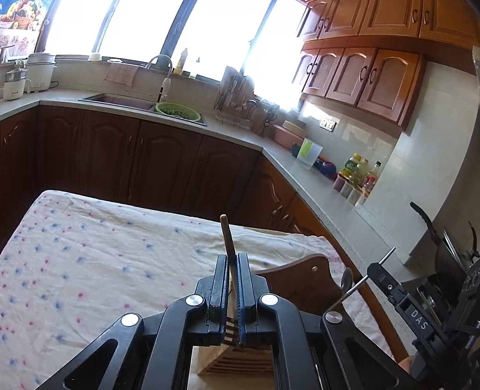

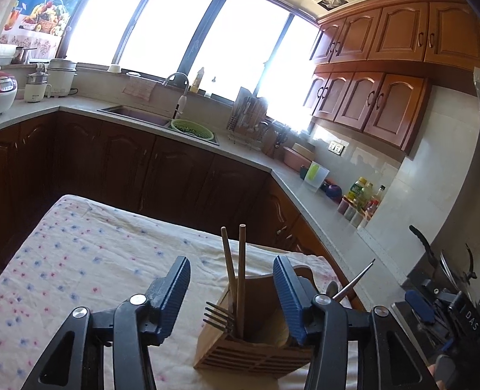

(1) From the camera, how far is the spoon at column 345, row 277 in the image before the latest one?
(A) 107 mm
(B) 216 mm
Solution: B
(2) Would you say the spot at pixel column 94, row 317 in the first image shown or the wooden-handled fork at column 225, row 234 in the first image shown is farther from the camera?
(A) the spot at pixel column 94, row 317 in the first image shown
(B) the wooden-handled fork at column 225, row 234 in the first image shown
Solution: A
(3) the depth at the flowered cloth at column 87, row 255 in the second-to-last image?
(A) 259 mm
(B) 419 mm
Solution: A
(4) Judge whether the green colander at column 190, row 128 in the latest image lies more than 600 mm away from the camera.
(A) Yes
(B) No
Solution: A
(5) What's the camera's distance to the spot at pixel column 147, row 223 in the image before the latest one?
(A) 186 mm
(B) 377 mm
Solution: B
